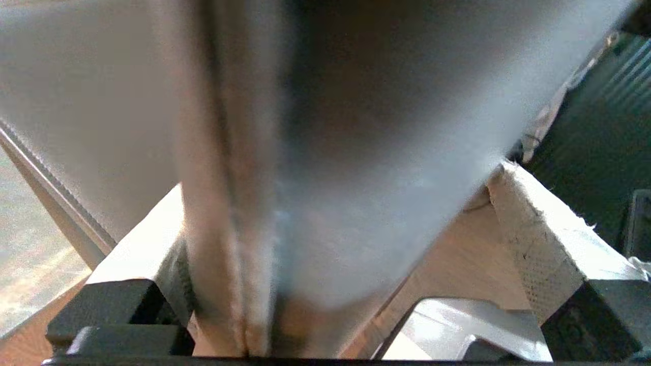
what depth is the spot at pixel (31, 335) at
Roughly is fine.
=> 61 cm
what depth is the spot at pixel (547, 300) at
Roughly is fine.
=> 9 cm
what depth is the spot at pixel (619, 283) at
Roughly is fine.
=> 7 cm
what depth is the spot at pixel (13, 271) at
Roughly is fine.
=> 67 cm
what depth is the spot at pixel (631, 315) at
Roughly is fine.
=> 7 cm
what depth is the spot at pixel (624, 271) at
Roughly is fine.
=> 8 cm
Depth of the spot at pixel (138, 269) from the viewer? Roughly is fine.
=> 8 cm
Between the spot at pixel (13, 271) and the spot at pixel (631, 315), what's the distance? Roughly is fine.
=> 94 cm
